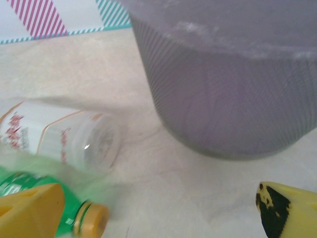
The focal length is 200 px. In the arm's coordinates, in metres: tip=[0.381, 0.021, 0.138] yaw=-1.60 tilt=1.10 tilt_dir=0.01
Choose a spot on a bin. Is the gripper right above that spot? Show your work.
Bin: at (228, 84)
Spot straight below the gripper: (169, 229)
Gap right in the picture ≈ 0.044 m
Gap up in the picture ≈ 0.060 m
Picture right, in the arm's axes = (cos(yaw), sin(yaw)) = (cos(-1.60), sin(-1.60)) = (-0.029, -1.000)
Picture up, in the arm's axes = (-sin(yaw), cos(yaw)) = (1.000, -0.029)
Move = gap right · picture right + gap up · picture up = 0.044 · (-0.029, -1.000) + 0.060 · (1.000, -0.029) = (0.059, -0.046) m
Goal = tip + move = (0.381, 0.021) + (0.059, -0.046) = (0.440, -0.025) m
Distance to move = √(0.059² + (-0.046)²) = 0.075 m
Lined up (within 0.02 m)? 0.075 ≥ 0.02, so no
